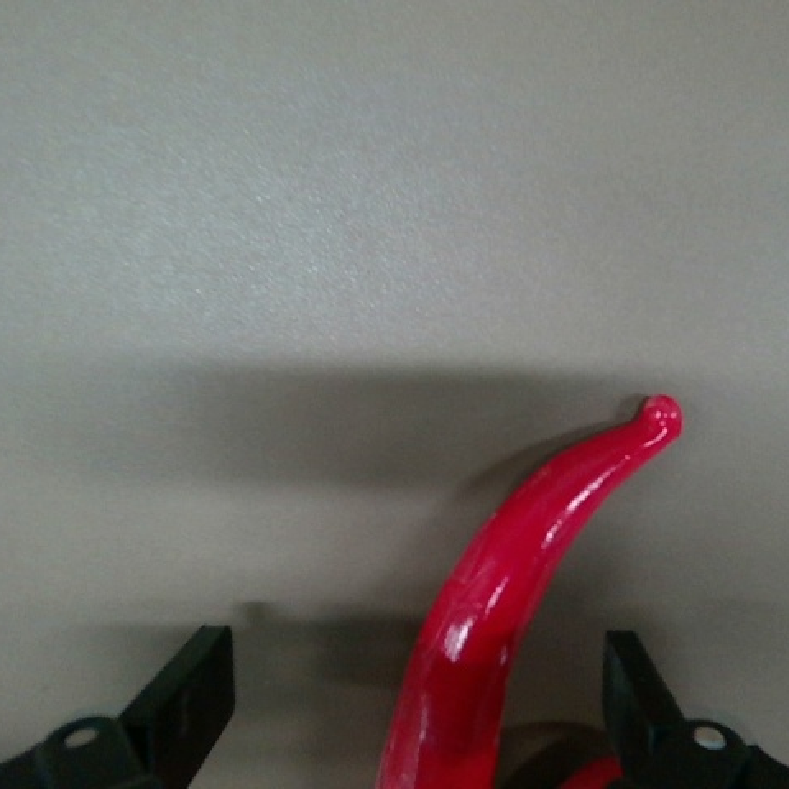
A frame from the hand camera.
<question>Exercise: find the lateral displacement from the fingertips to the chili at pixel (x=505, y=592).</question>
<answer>About 0.021 m right.</answer>
